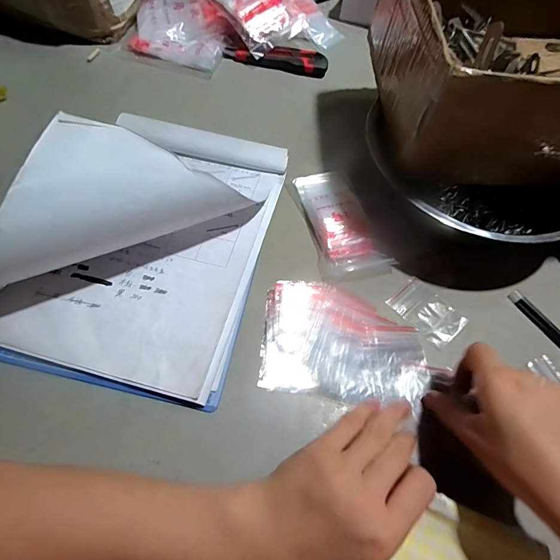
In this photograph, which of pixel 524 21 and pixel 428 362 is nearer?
pixel 428 362

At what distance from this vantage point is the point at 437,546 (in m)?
0.279

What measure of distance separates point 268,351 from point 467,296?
0.221 m

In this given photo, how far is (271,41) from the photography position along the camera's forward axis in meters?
0.558

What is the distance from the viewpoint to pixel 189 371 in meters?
0.321

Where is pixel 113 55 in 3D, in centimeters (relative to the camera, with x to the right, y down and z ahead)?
(-24.4, -32.9, 54.3)

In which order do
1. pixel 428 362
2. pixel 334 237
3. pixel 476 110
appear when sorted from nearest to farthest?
pixel 476 110 < pixel 428 362 < pixel 334 237

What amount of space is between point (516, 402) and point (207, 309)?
9.98 inches

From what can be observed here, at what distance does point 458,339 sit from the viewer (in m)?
0.376

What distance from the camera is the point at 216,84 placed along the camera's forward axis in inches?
21.30

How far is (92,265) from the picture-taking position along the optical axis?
0.366m

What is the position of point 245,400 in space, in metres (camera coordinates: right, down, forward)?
(-0.030, 0.105, 0.326)

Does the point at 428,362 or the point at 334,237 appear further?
the point at 334,237

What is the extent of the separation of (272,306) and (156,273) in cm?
12.1

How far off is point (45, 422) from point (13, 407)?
0.102 feet

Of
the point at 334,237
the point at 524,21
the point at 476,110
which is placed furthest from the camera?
the point at 524,21

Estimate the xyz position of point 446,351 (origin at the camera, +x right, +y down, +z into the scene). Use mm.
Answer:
(159, 69, 367)

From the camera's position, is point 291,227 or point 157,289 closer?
point 157,289

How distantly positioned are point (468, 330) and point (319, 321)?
15.4 cm

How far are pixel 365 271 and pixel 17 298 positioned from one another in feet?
1.109

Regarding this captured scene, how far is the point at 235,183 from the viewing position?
0.431 meters

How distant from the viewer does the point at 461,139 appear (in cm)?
33.5

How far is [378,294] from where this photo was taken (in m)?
0.392
